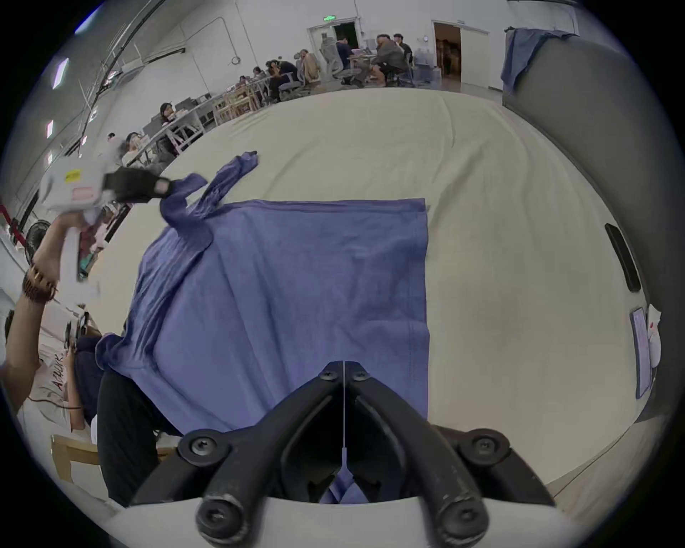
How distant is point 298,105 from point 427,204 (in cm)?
95.8

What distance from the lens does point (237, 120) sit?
0.94 m

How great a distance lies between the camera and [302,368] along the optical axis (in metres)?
0.18

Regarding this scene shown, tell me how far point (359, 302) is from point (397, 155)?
310mm

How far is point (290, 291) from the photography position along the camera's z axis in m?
0.22

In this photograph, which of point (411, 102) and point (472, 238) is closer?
point (472, 238)

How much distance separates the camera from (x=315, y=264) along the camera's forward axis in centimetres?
23.4

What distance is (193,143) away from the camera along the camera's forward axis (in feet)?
3.23

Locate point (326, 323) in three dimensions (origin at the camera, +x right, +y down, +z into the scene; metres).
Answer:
(-0.016, 0.048, 0.197)

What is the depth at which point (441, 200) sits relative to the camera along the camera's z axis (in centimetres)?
26.1

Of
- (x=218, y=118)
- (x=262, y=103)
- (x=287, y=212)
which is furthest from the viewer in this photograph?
(x=262, y=103)

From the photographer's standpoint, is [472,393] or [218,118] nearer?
[472,393]

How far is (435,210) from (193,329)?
1.194 feet

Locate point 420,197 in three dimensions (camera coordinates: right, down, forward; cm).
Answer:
(11.4, -11.1, 26.9)

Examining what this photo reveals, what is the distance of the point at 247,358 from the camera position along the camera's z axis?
190 millimetres

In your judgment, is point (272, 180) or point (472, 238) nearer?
point (472, 238)

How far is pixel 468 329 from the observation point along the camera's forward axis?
17.0 centimetres

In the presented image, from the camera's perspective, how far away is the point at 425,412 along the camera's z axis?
14.0 cm

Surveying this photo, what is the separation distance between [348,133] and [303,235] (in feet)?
1.17

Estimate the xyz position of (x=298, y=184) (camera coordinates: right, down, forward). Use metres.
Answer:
(-0.079, -0.160, 0.337)

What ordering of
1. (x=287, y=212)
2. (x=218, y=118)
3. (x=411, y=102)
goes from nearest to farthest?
(x=287, y=212) → (x=411, y=102) → (x=218, y=118)

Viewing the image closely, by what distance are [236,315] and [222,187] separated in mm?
335

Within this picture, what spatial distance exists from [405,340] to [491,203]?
0.820 feet
